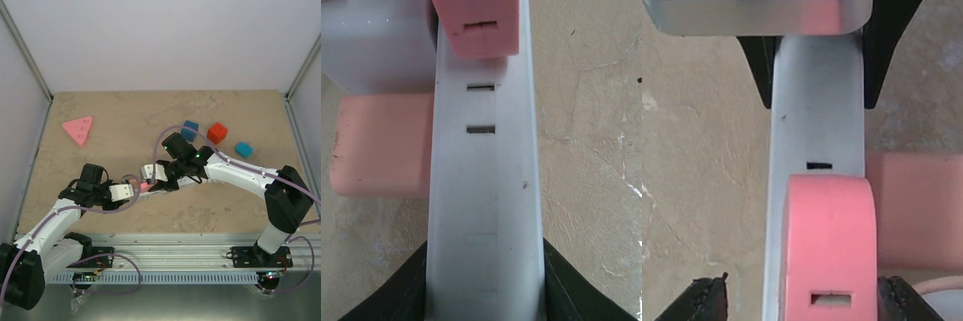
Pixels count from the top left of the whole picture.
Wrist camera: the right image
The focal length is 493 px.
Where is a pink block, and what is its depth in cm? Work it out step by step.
Location: (928, 201)
Opposite edges: (926, 153), (926, 268)
Apparent span = 268 - 153 = 115 px
Actual span ≈ 4.0 cm
Depth = focal length * actual span / apparent span = 493 * 4.0 / 115 = 17.1 cm
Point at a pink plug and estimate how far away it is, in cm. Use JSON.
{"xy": [830, 301], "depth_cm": 8.6}
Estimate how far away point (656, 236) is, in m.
0.223
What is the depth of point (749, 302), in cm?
21.9
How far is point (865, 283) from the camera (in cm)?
8.7
